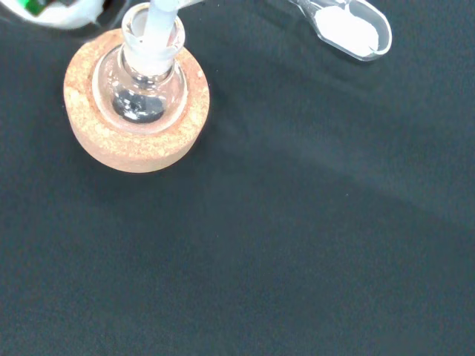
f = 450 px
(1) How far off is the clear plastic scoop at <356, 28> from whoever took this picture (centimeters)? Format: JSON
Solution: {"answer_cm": 33}
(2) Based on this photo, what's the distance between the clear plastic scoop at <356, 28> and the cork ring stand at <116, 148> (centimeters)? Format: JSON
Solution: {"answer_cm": 20}
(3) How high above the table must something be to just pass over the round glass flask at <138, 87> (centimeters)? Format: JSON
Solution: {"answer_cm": 9}
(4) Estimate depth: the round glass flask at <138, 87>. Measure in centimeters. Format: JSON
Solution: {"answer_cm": 23}
